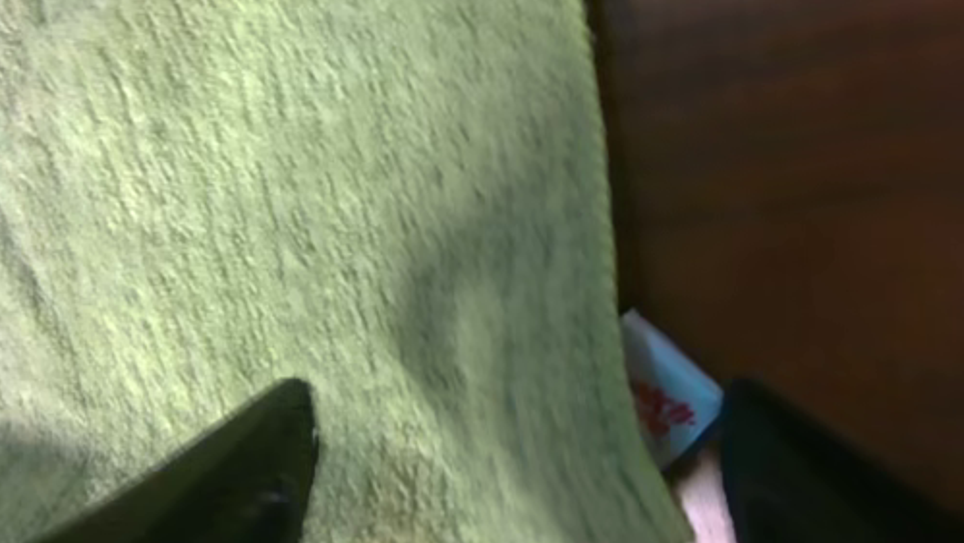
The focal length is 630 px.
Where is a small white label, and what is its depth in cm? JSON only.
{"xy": [665, 395], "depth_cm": 9.5}
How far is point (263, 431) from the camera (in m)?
0.076
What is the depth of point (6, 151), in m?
0.142
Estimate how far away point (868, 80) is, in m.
0.085
